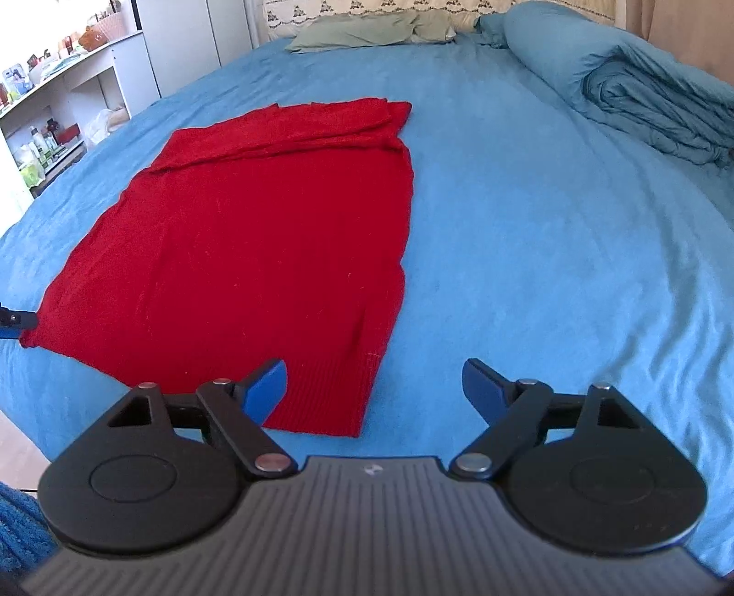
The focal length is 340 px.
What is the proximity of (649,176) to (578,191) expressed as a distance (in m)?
0.20

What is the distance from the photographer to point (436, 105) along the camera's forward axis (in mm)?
616

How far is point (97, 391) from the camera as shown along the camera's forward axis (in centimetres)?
23.8

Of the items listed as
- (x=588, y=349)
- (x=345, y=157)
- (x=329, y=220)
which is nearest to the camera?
(x=588, y=349)

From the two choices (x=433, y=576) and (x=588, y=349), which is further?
(x=588, y=349)

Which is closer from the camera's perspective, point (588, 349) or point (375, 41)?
point (588, 349)

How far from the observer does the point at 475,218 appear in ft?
1.16

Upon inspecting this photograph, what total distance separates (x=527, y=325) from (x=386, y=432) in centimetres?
14.0

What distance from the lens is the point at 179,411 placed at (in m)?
0.08

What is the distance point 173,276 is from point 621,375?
1.450ft

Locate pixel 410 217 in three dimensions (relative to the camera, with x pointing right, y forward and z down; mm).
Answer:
(40, 360, -80)

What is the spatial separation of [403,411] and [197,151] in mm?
547

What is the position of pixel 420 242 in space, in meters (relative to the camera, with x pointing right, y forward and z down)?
(0.047, 0.332, -0.049)

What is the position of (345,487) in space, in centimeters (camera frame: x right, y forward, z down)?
(-0.5, 5.4, 3.5)

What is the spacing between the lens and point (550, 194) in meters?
0.38

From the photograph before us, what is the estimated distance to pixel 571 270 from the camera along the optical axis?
0.957 ft

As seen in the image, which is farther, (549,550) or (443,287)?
(443,287)

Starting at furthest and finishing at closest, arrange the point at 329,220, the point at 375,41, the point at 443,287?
the point at 375,41 → the point at 329,220 → the point at 443,287

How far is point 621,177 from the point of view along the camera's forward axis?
400mm

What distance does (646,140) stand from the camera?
1.499 feet

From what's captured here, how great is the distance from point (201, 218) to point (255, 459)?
0.41 metres

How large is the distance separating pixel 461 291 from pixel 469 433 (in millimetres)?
125

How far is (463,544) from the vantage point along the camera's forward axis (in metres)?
0.04
